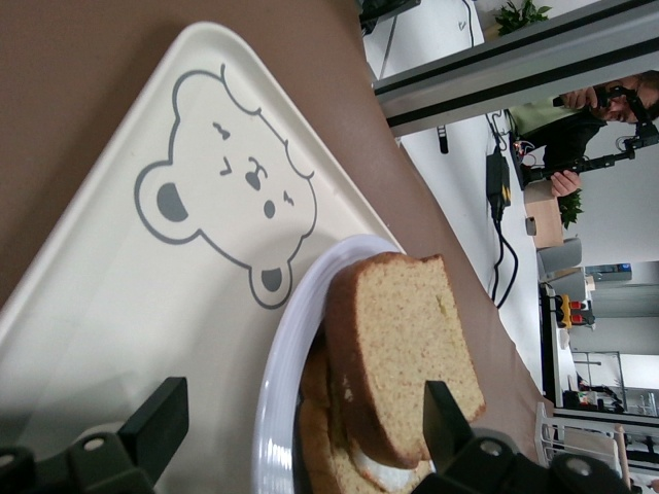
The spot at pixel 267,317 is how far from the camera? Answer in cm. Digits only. 21.1
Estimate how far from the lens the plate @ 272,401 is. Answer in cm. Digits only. 16.2
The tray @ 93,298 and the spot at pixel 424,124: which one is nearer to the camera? tray @ 93,298
